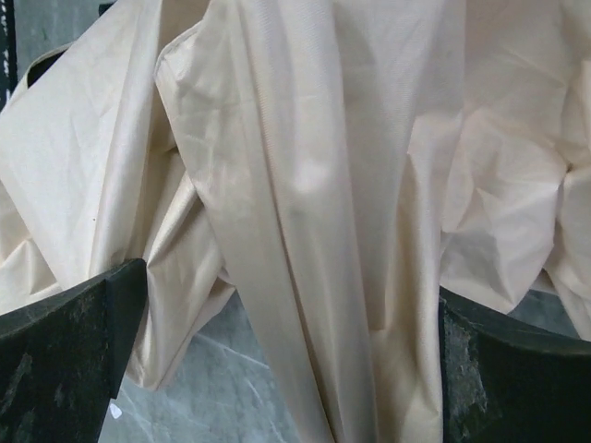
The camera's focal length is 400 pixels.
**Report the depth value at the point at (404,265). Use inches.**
4.0 in.

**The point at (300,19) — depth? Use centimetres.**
7.6 cm.

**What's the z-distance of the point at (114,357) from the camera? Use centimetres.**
11.8 cm.

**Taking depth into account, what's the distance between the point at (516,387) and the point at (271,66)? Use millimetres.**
71 mm.

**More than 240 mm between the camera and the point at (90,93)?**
No.

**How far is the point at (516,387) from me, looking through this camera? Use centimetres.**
6.6 cm.

